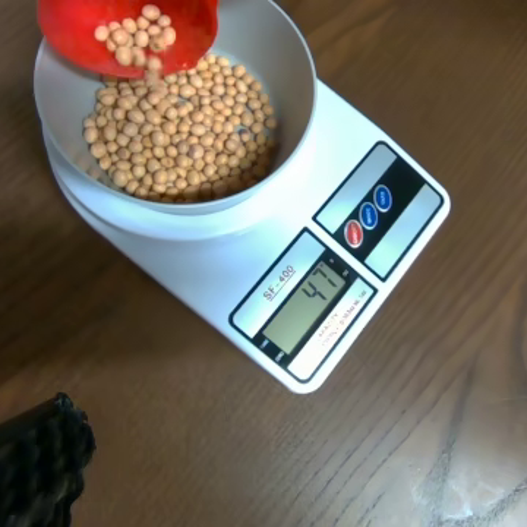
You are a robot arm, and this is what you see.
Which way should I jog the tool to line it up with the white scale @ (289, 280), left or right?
Left, judging by the image.
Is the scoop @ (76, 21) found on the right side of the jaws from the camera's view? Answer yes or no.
No
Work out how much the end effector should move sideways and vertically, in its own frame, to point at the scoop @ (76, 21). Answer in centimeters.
The in-plane displacement from the gripper axis to the scoop @ (76, 21) amounts to 9.9 centimeters left and 7.7 centimeters up.
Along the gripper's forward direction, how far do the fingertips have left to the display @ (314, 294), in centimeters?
Approximately 15.8 centimeters.
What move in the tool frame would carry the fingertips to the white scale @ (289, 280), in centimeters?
It's 1.7 centimeters left, 5.1 centimeters down and 16.0 centimeters forward.
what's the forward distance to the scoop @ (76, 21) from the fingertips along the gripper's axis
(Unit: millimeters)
About 144 millimeters along the axis.
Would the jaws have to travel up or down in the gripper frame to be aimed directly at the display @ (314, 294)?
In the gripper frame, pointing straight at the display @ (314, 294) requires the gripper to move down.
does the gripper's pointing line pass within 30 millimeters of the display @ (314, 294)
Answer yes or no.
No
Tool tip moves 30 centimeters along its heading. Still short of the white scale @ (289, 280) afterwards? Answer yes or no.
No
